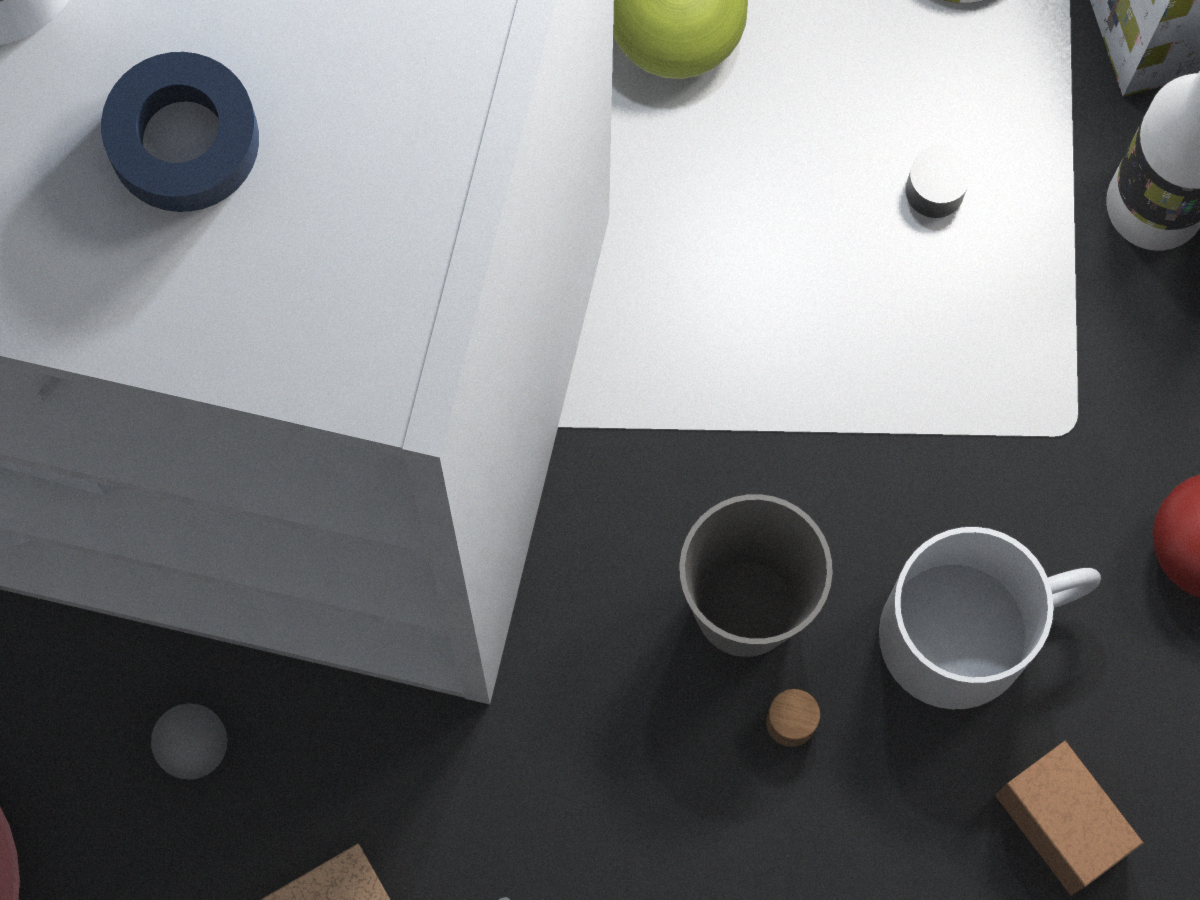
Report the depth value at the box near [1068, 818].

1.68 m

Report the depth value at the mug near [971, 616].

1.75 m

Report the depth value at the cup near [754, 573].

1.76 m

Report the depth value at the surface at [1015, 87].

1.83 m

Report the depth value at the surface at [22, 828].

1.73 m

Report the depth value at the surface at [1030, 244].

1.81 m

